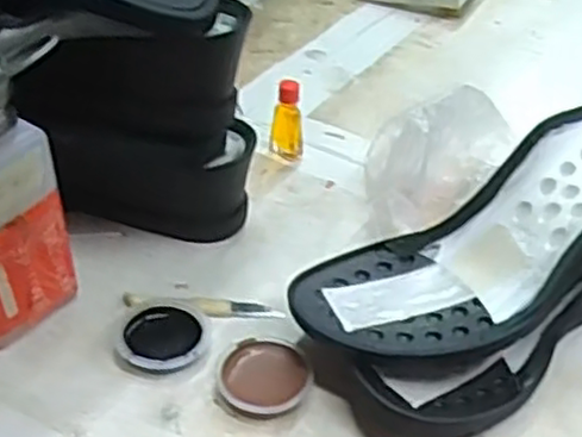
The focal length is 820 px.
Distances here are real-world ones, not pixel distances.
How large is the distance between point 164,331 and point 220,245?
0.08 metres

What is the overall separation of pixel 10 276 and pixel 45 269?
20 mm

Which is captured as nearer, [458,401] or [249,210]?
[458,401]

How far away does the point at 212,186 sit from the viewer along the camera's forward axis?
466 mm

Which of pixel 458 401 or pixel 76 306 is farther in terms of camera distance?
pixel 76 306

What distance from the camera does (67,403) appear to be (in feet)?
1.25

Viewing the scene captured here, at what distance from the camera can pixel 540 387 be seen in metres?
0.40

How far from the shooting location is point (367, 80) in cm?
63.8

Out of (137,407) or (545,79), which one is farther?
(545,79)

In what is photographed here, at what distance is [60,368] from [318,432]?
129 mm

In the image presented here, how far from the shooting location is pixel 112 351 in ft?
1.34

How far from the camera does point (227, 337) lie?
1.360 ft

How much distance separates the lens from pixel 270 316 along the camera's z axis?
0.44 meters

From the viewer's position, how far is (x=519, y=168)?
423 millimetres

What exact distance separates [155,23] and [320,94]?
0.25 m

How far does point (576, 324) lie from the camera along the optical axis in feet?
1.39

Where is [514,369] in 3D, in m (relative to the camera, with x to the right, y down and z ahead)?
(0.110, 0.074, 0.402)

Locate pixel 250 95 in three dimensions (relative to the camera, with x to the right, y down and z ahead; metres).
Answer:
(-0.030, -0.090, 0.608)

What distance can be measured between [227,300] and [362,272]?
0.243ft

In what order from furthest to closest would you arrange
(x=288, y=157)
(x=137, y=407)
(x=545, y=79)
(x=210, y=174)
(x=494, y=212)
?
1. (x=545, y=79)
2. (x=288, y=157)
3. (x=210, y=174)
4. (x=494, y=212)
5. (x=137, y=407)

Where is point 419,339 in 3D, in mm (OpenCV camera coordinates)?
(60, 57, 383)

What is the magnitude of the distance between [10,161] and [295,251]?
17.8cm

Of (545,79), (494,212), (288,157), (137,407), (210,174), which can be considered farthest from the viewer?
(545,79)
